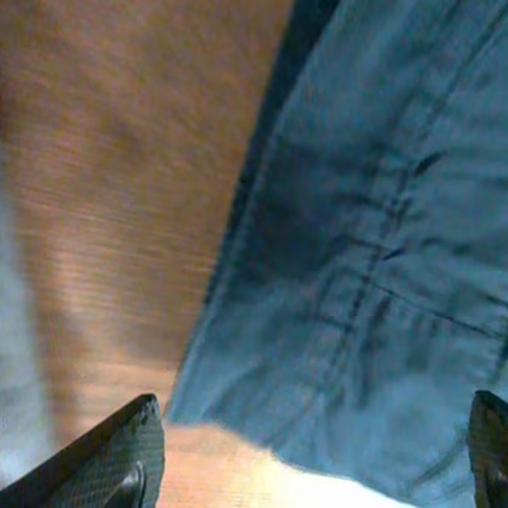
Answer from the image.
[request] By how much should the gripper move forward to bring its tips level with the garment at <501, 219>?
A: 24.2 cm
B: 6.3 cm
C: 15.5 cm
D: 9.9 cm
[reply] D: 9.9 cm
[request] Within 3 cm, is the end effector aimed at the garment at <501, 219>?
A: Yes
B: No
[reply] B: No
